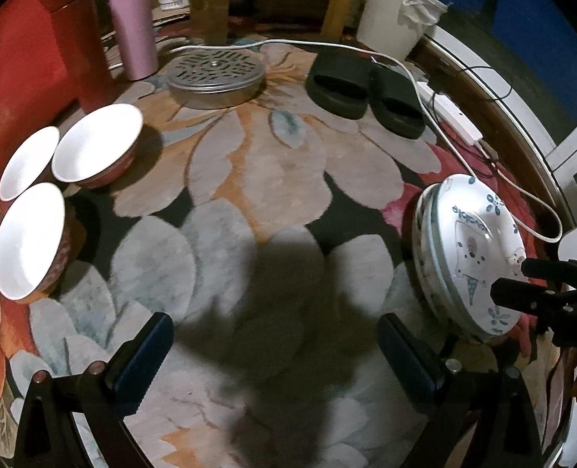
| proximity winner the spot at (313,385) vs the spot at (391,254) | the spot at (313,385) |
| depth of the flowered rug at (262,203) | 22.9 centimetres |
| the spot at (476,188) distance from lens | 23.6 centimetres |
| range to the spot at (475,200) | 24.2 centimetres |
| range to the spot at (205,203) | 21.7 centimetres |
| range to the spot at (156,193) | 21.2 centimetres |
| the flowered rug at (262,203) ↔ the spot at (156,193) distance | 10.6 centimetres |
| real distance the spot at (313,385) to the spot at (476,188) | 28.8 centimetres |
